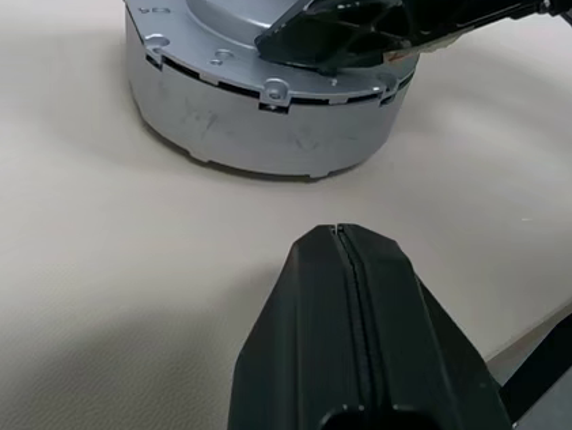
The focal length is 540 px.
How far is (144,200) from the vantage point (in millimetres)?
145

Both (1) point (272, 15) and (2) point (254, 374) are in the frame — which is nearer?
(2) point (254, 374)

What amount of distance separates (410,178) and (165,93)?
8.2 cm

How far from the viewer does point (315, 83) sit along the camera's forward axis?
140 mm

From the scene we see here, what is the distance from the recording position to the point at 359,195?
16.3 cm

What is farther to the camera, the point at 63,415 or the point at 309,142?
the point at 309,142

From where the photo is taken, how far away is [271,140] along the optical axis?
0.483ft

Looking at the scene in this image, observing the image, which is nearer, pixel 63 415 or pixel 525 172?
pixel 63 415

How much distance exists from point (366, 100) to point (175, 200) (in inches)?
2.31

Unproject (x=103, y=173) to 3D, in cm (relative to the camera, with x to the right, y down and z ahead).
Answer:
(-5.0, -1.2, 14.9)

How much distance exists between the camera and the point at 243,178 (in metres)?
0.158

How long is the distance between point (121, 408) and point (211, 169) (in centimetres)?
7.6

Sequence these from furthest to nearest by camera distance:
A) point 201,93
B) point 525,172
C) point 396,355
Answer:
1. point 525,172
2. point 201,93
3. point 396,355

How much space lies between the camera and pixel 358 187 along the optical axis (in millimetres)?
165

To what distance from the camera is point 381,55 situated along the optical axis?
13.4 cm

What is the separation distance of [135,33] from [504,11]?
0.319 feet

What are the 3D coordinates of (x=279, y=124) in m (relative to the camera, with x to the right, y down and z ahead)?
(-0.002, -0.024, 0.143)

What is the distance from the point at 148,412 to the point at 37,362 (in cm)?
2.5

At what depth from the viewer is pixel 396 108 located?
160mm

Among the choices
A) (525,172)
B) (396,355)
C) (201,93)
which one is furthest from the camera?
(525,172)

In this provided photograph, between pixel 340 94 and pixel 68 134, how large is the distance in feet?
0.264

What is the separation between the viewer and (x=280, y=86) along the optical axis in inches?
5.41

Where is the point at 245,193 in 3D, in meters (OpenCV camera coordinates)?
(-0.012, -0.006, 0.154)
